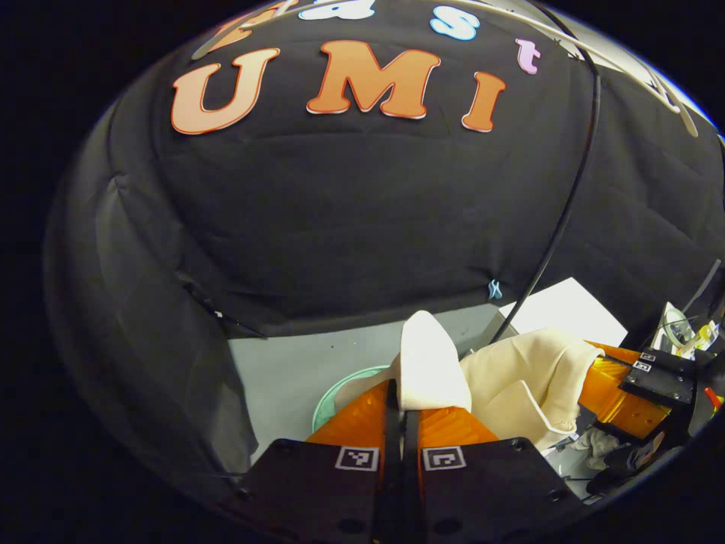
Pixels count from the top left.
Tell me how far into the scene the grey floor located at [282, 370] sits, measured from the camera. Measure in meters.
1.025 meters
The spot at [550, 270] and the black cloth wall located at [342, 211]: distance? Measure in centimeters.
116.8 centimeters
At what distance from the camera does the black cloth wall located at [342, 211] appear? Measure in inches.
30.6 inches
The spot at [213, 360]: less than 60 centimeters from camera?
no
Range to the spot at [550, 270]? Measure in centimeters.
105.6 centimeters
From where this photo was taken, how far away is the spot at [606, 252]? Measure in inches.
27.6 inches
